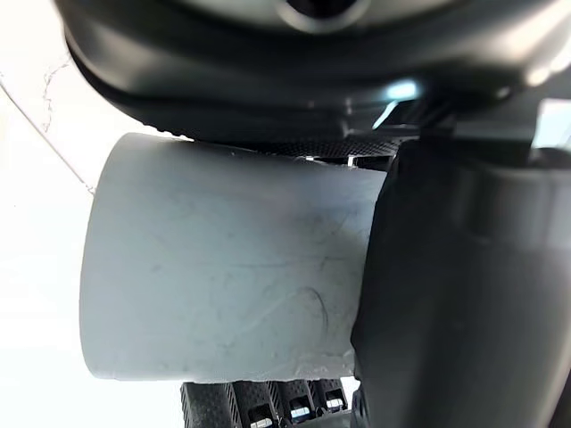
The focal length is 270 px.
(1) Roughly how far is the point at [200, 141] from the point at [42, 90] in the actual scene (cm)? Answer in a sentence.
Solution: It's about 56.4 cm.
(2) Could you estimate how far the point at [176, 198] is from the camera (cm)? Answer in a sentence.
Solution: The camera is 6.6 cm from the point at [176, 198].
(3) Find the distance between the point at [137, 113] and the camera. Report lengths in cm. Tell me briefly.
Solution: Roughly 6.1 cm.
